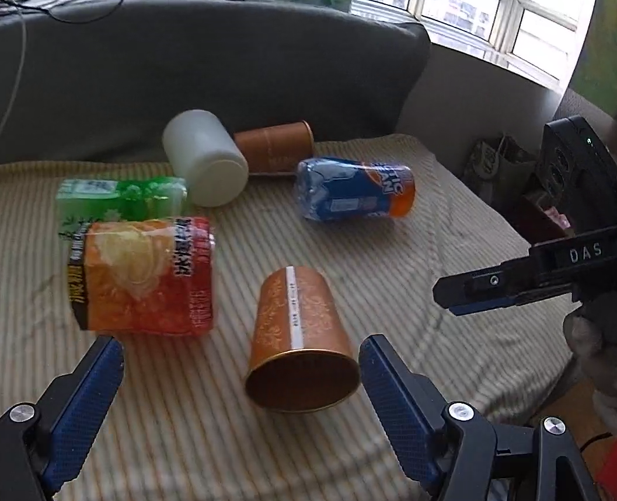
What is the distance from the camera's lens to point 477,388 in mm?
268

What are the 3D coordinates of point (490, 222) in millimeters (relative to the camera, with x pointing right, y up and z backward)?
(263, 38, -467)

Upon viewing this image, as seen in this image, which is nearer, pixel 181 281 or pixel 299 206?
pixel 181 281

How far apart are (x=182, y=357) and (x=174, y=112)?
12.89 inches

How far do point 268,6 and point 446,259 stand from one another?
1.261ft

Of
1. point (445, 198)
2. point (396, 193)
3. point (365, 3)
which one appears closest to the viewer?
point (396, 193)

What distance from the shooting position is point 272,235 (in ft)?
1.160

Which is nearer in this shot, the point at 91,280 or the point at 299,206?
the point at 91,280

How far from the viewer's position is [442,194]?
0.478m

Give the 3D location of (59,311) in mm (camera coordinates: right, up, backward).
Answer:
(-193, -50, -230)

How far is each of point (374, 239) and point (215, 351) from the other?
212 mm

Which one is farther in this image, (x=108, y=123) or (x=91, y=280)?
(x=108, y=123)

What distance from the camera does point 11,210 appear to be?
28.5 centimetres

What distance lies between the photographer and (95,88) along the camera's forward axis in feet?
1.119

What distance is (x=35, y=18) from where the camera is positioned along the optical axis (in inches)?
9.88

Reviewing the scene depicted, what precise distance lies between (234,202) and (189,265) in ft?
0.600

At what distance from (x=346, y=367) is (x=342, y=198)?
184 mm

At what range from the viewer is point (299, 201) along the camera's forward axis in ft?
1.226

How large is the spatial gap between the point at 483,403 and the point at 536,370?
0.096 metres

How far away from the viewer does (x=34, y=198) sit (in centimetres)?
30.6

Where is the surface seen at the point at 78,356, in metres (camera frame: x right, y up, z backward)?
(-0.161, -0.078, -0.210)

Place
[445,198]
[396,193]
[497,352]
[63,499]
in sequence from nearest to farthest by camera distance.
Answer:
[63,499]
[497,352]
[396,193]
[445,198]

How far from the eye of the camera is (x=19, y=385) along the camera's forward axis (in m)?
0.175
